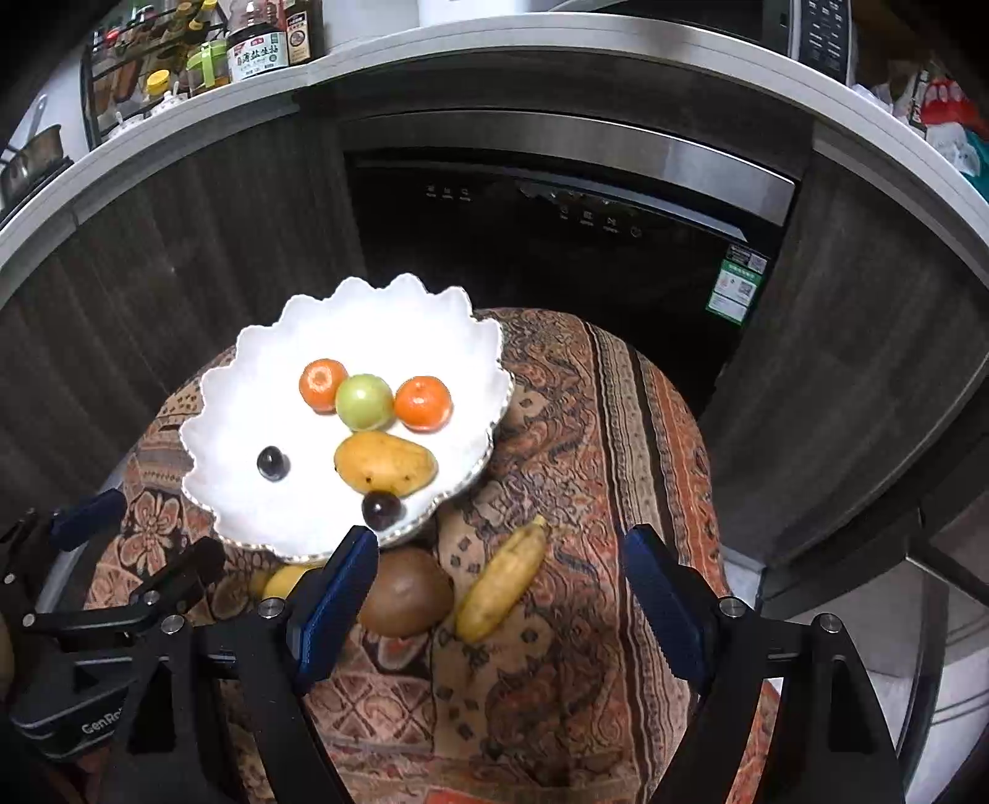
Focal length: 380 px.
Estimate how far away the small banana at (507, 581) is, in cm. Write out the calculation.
Actual span ~ 2.9 cm
Endpoints: (485, 566), (523, 593)
Span in pixels = sqrt((523 - 485)**2 + (593 - 566)**2) = 47 px
Distance = focal length * actual span / span in pixels = 380 * 2.9 / 47 = 23.4 cm
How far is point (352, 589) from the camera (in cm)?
8.9
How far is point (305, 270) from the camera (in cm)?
54.7
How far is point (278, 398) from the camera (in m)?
0.326
